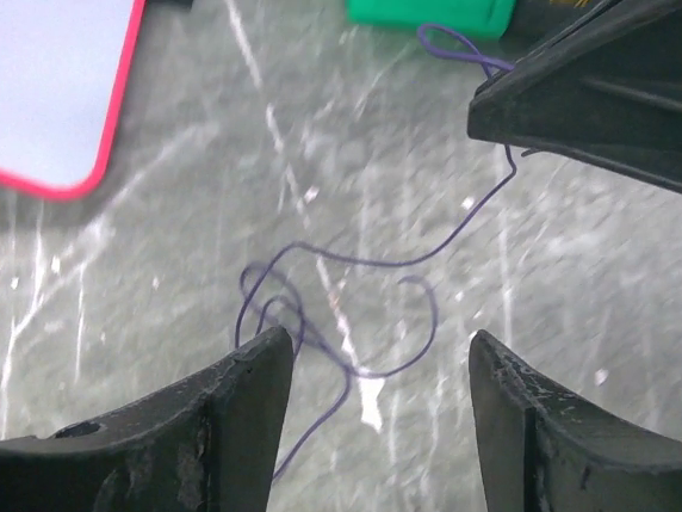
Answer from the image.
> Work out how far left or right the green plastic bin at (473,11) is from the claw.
Right: 5.5 centimetres.
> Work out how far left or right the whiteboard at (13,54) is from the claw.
Left: 17.5 centimetres.
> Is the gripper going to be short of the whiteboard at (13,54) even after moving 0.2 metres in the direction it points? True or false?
False.
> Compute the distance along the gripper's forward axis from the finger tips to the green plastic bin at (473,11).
Around 29.1 centimetres.
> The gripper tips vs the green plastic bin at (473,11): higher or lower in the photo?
Lower.
